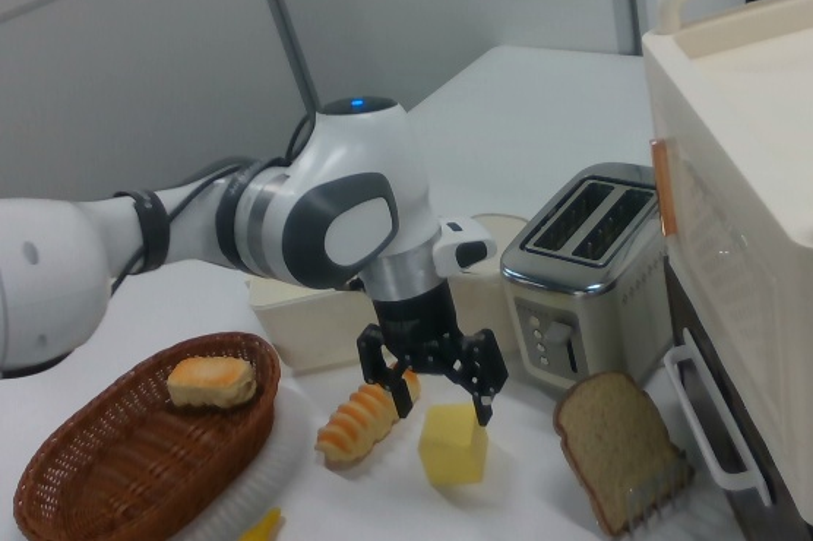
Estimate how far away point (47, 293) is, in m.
0.527
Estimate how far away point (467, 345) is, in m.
0.846
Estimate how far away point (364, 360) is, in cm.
89.7
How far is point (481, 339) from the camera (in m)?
0.838
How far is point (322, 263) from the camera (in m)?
0.695
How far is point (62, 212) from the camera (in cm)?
56.1
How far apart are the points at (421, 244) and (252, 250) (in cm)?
15.0
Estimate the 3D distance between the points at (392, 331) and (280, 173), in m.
0.193
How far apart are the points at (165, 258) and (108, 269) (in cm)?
15.1
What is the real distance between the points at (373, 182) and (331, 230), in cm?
6.0
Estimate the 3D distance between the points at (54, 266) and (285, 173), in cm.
22.3
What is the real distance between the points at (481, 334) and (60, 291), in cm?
41.0
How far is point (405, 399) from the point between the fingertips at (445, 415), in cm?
4.6
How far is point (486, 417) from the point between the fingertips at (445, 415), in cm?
5.2
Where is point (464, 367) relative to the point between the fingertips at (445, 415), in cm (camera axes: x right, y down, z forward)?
2.0, -5.7, -4.3
